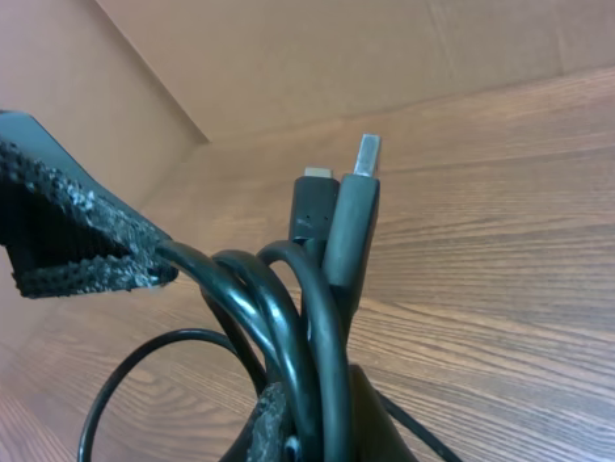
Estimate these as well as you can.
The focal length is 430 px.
### Judging from the image, how far is point (x=218, y=282) from point (x=331, y=166)? [cm]
Roughly 62.7 cm in a straight line.

### Point (x=571, y=352) from point (x=543, y=29), distance? [cm]
Estimated: 41.3 cm.

### hey which is further back, point (x=384, y=179) or point (x=92, y=91)
Point (x=92, y=91) is more distant.

### From this vantage point, how far off is point (x=543, y=29)? [cm]
It's roughly 51.6 cm from the lens.

### Which one is farther, camera-wise: point (x=142, y=257) or point (x=331, y=166)?
I think point (x=331, y=166).

### Is point (x=218, y=282) more in the foreground than point (x=571, y=352)?
yes

